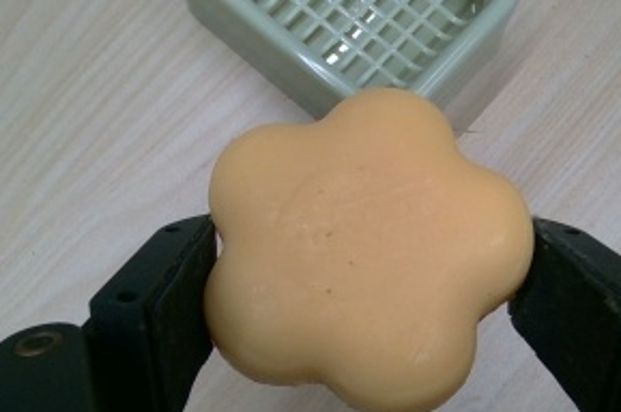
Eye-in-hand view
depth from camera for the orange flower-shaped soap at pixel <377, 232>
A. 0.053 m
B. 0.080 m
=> B
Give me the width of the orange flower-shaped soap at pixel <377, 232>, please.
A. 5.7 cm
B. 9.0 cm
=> A
